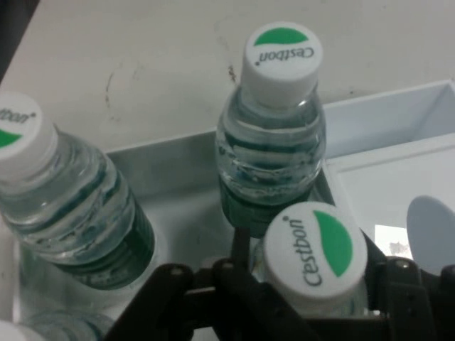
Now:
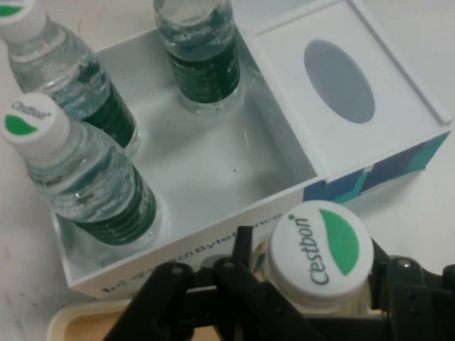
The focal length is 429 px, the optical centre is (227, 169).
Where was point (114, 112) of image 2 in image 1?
[132, 247]
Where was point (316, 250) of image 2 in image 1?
moved
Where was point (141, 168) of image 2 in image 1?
hidden
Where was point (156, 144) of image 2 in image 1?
hidden
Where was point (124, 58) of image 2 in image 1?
[159, 158]
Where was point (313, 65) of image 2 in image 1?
[419, 234]
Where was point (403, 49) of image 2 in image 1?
out of view
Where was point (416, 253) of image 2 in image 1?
out of view
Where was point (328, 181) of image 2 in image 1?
out of view
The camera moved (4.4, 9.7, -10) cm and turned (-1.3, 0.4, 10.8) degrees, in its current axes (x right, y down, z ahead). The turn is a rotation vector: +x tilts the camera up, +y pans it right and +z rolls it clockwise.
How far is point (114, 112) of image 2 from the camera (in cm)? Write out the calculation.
Same point in image 1: (132, 247)
Lens distortion: small
Corrected for the turn = (132, 247) rotated by (1.3, -0.4, -10.8) degrees = (145, 254)
Parallax in y = 254 - 112 = 142 px
Pixels from centre = 254 - 169 = 85 px
Depth = (focal length * move down - pixels from centre * move ahead) / parallax = (429 * 9.7 - 85 * (-10)) / 142 = (4161.3 - (-850)) / 142 = 5011.3 / 142 = 35.3 cm
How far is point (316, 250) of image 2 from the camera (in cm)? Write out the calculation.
Same point in image 1: it moved, so can't triangulate
Depth: about 14.4 cm
